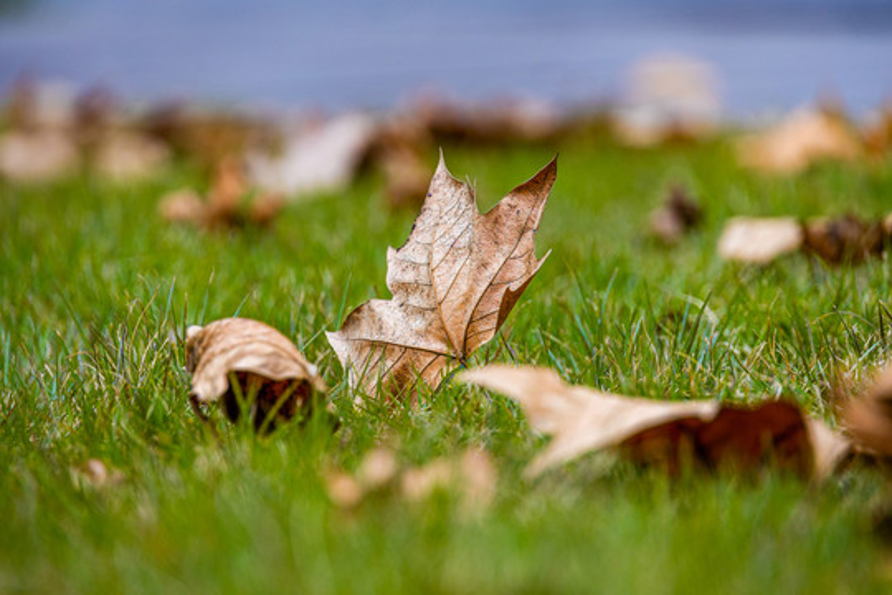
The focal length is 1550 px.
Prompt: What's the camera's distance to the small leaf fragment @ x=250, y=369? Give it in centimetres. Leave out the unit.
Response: 58.5

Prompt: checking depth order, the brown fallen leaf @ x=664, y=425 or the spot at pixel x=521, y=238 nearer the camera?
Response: brown fallen leaf @ x=664, y=425

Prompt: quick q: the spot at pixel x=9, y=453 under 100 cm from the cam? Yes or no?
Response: Yes

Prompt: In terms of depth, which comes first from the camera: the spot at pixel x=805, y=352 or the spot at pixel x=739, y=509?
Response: spot at pixel x=739, y=509

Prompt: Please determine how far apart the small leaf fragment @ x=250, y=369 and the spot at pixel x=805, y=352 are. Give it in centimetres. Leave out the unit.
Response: 23.2

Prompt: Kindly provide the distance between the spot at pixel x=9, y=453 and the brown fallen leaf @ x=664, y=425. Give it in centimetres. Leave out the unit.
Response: 24.3

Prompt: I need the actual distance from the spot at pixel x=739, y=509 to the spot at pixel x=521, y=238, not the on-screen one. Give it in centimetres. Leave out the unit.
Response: 18.1

